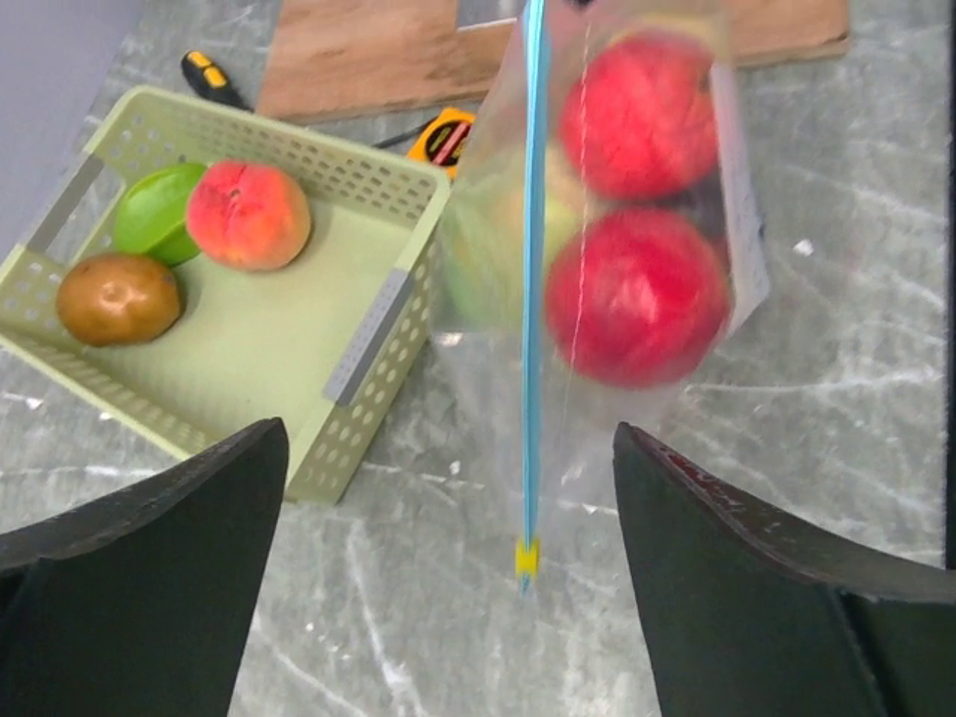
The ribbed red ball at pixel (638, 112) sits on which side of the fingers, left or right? right
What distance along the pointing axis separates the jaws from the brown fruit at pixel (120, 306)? 230 mm
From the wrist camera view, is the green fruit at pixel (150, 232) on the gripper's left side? yep
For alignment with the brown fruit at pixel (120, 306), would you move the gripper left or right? left
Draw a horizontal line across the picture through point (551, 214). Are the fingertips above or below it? below
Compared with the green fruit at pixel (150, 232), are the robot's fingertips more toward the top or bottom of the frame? bottom
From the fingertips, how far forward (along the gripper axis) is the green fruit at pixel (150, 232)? 288 mm
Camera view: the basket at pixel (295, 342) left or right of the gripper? left
